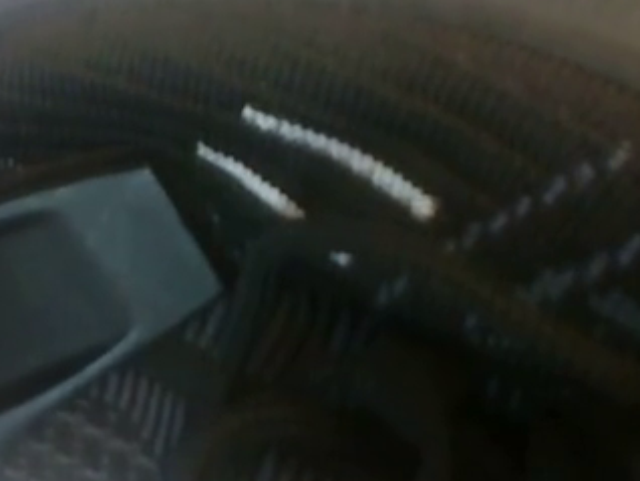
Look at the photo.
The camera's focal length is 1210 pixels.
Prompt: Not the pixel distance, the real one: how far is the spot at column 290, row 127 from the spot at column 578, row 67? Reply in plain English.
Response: Around 3.2 centimeters, point to point.

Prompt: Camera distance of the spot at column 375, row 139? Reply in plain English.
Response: About 11.4 centimeters from the camera.

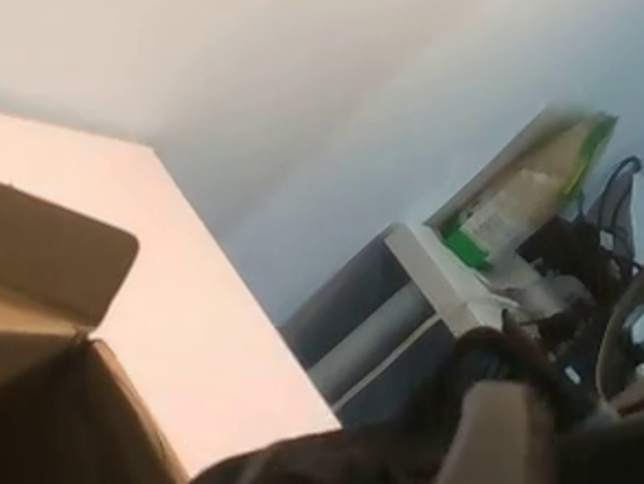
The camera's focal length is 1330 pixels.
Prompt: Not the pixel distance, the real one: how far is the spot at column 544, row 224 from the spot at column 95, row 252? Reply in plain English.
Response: Around 107.7 centimeters, point to point.

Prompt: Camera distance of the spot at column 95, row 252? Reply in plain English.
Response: About 54.3 centimeters from the camera.

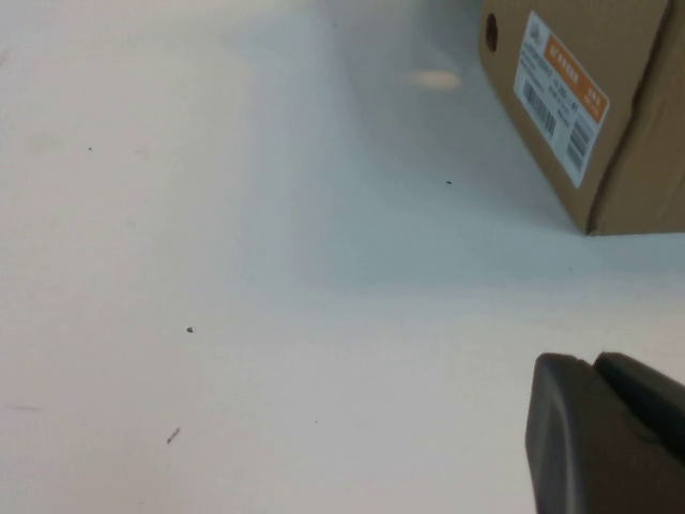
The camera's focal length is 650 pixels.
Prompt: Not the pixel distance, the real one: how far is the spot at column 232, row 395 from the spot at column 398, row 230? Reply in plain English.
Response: Around 12.7 centimeters, point to point.

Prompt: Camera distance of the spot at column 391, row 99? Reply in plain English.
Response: About 43.2 centimeters from the camera.

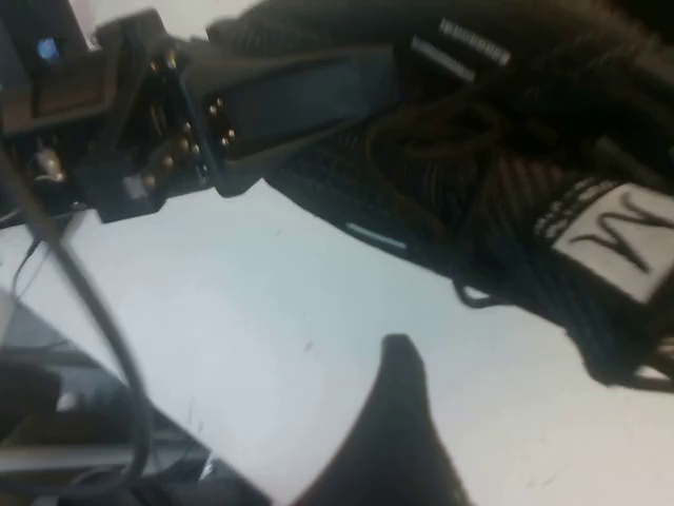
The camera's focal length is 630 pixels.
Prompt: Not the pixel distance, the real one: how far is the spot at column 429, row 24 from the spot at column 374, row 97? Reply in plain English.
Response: Around 2.9 centimeters, point to point.

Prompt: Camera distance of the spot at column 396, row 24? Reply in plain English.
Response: About 19.3 centimeters from the camera.

